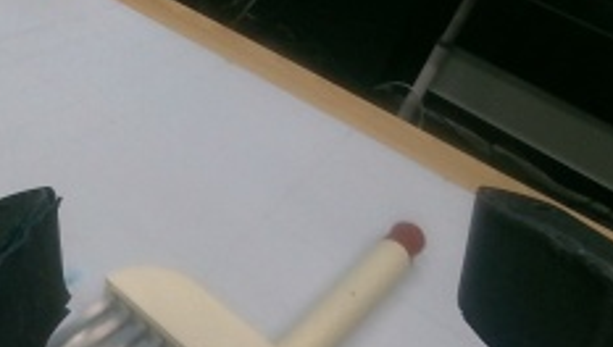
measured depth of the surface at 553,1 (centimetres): 152
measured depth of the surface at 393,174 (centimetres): 43
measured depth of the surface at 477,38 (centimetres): 166
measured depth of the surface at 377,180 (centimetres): 42
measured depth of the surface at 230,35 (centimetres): 58
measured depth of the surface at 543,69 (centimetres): 163
